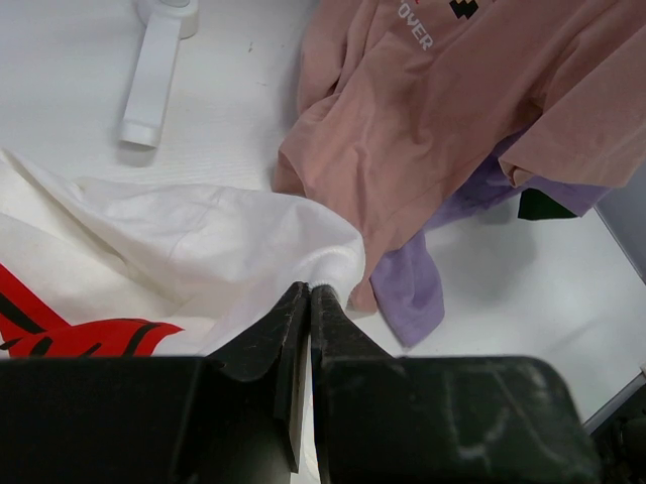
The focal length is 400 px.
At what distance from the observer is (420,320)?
0.36 m

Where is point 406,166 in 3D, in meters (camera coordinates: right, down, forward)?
(0.084, -0.084, 0.411)

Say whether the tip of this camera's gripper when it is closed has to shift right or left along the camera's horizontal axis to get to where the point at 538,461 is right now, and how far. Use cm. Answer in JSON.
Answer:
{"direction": "right", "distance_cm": 2.2}

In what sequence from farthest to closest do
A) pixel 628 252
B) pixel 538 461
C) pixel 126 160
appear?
pixel 628 252 > pixel 126 160 > pixel 538 461

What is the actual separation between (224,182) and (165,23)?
17.3cm

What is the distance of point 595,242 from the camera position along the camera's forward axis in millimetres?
558

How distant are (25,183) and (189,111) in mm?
157

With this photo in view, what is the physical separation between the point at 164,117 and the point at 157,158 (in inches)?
1.52

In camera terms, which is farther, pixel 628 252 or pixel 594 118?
pixel 628 252

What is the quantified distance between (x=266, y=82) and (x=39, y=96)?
0.688ft

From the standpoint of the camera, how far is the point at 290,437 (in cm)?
8.8

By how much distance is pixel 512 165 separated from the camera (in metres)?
0.35

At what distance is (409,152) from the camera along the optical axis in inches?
16.44

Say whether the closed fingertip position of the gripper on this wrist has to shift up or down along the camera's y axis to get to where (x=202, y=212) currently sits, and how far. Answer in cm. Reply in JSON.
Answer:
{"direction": "up", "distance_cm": 4.0}

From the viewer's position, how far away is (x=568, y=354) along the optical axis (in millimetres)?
439

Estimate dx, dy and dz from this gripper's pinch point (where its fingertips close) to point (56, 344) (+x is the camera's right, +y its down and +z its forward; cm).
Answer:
(-12.7, 3.1, 4.2)

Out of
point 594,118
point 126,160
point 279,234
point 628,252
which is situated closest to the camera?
point 279,234

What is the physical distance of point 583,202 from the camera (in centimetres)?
37.5

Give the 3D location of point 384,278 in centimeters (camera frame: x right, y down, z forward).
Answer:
(5.4, 2.9, 36.9)

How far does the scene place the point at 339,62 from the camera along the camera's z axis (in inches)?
15.93

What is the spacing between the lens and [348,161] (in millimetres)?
345

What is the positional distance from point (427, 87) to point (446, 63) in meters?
0.03

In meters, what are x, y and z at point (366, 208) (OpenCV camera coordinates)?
(0.035, -0.034, 0.341)

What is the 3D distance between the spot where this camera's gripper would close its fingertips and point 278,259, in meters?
0.07

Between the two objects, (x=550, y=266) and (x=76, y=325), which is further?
(x=550, y=266)

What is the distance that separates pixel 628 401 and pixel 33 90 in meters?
0.66

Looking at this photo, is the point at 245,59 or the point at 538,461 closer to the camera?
the point at 538,461
